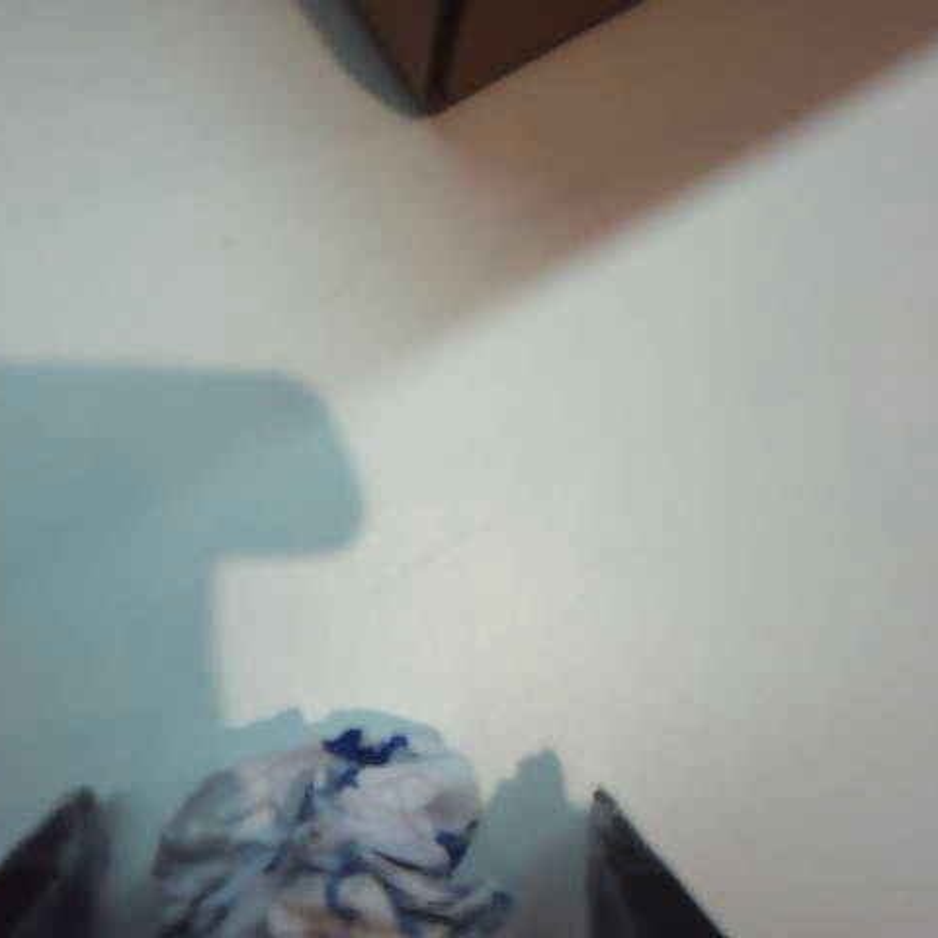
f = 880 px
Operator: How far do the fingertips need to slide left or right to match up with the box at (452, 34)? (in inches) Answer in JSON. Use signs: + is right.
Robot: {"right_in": 0.5}
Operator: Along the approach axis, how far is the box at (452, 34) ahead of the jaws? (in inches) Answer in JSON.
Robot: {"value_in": 2.2}
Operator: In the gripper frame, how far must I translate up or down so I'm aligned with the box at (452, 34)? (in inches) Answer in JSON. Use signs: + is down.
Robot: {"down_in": -2.9}
